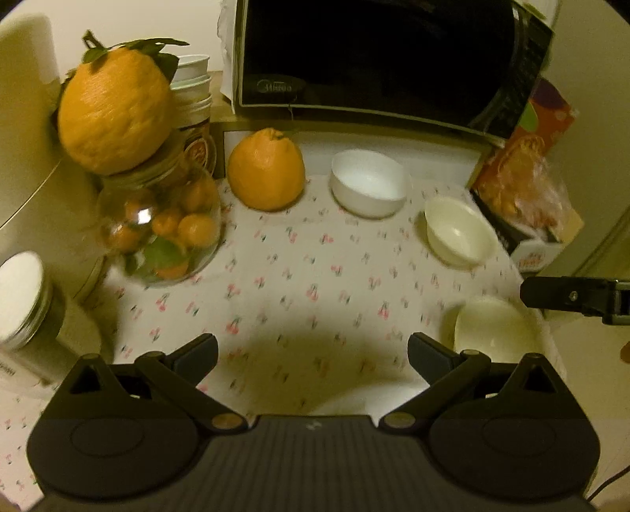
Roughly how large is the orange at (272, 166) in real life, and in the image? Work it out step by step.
True span ≈ 9.5 cm
Opposite edges: (239, 200), (296, 143)
Span in the image = √((296 - 239)² + (200 - 143)²) = 81 px
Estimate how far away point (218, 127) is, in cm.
35.1
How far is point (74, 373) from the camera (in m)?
0.066
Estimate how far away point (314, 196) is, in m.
0.393
